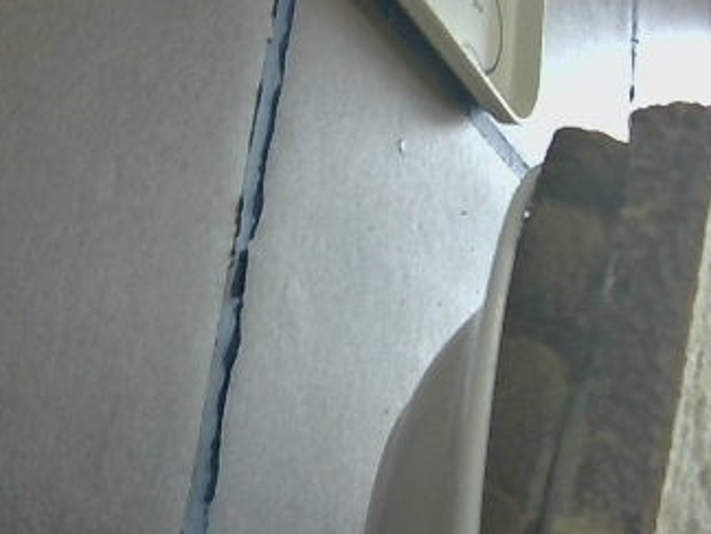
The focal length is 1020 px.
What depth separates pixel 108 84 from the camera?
0.21m

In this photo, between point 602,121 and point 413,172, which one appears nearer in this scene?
point 413,172

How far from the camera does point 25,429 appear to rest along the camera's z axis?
0.625 ft

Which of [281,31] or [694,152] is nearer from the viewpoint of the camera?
[694,152]

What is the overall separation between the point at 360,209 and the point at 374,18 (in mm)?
63

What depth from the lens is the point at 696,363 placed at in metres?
0.15

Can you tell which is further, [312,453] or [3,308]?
[312,453]

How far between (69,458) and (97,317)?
28 millimetres

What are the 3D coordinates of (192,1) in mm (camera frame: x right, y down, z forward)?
(-39, -63, 239)

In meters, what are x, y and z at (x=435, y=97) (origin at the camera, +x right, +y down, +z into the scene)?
(0.029, -0.061, 0.367)

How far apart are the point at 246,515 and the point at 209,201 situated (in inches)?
3.03

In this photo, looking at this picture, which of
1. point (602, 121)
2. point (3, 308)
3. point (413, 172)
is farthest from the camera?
point (602, 121)

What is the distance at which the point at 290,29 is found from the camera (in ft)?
0.91

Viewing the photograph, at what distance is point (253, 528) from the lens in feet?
0.83

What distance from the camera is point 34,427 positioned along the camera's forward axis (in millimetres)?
192

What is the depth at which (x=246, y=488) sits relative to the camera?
25.3 cm

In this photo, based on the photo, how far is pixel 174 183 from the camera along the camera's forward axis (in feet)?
0.76

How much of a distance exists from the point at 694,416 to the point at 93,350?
4.60 inches

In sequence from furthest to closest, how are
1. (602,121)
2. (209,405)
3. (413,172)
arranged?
(602,121)
(413,172)
(209,405)

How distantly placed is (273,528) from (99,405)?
0.07 meters

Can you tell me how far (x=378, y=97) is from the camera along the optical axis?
0.33 metres

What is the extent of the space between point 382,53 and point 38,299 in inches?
6.68

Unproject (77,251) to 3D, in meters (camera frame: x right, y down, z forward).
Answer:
(-0.055, -0.003, 0.204)
